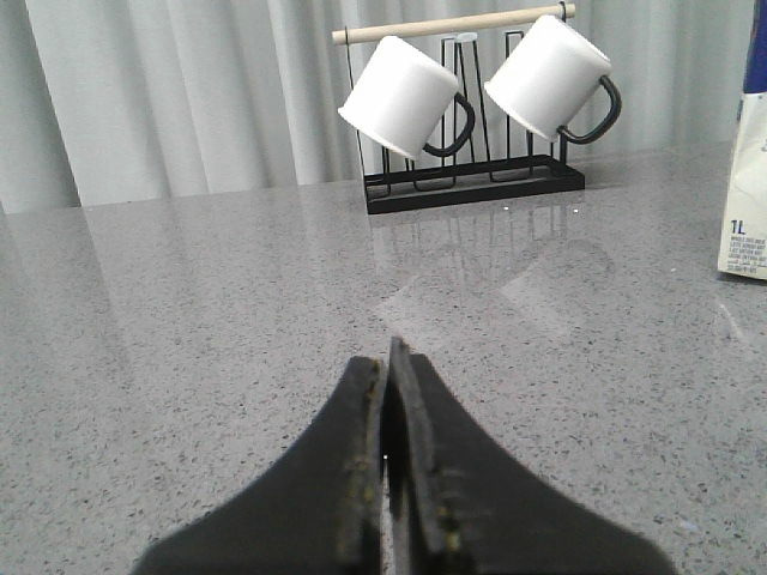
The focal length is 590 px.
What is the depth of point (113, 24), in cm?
72.6
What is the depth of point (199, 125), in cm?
76.3
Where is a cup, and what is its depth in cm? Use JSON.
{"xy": [400, 96], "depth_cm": 53.4}
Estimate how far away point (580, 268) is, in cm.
41.7
